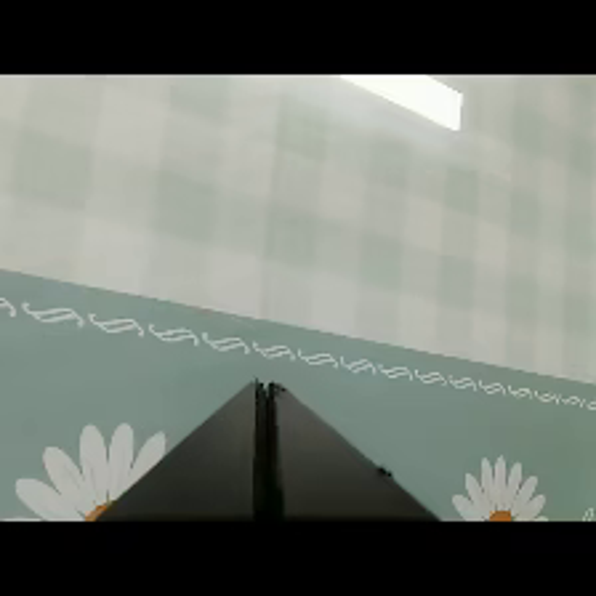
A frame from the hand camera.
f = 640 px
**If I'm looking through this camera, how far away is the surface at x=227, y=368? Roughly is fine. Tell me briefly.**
Roughly 389 millimetres.

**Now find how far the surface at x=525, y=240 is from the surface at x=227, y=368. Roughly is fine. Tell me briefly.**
Around 312 millimetres, point to point.

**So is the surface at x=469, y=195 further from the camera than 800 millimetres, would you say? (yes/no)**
no

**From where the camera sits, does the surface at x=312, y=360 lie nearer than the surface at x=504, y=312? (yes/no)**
yes

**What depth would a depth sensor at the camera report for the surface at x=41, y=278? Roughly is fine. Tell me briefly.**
Close to 336 millimetres.

